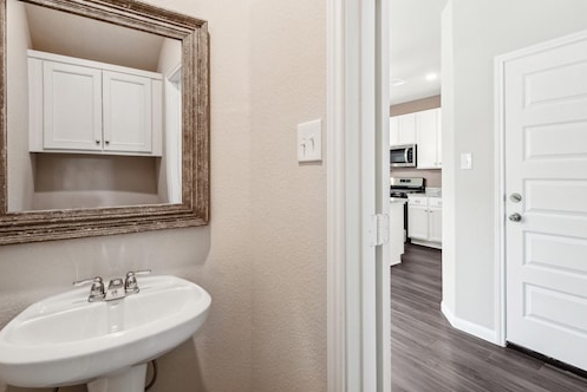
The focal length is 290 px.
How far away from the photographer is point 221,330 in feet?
4.13

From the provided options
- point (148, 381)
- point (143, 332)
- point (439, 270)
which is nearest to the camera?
point (143, 332)

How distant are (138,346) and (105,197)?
0.54 metres

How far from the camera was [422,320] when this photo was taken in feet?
8.13

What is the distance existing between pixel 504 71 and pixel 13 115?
2.61 meters

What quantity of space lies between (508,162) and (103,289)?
238cm

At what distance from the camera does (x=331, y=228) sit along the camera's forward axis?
32.1 inches

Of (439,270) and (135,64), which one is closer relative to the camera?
(135,64)

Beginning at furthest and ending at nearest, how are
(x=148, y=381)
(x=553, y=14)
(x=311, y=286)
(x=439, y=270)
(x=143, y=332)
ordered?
(x=439, y=270) > (x=553, y=14) > (x=148, y=381) > (x=311, y=286) > (x=143, y=332)

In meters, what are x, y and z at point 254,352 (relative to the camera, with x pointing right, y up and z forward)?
(-0.16, -0.65, 1.29)

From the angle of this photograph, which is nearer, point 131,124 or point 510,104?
point 131,124

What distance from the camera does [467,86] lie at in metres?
2.18

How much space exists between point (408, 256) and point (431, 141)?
1997 millimetres

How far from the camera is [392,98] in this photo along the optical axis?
552 centimetres

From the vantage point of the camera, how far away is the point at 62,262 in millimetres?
984

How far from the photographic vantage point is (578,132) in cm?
168

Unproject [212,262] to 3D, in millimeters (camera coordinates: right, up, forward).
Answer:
(-331, -268, 1232)

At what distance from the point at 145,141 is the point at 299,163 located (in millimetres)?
601

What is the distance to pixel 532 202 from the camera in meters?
1.91

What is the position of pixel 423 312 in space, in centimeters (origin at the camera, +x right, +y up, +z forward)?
(114, -100, 262)

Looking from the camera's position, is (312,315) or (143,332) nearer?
(143,332)

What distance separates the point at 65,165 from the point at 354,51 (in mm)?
998

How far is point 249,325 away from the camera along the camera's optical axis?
1309 millimetres
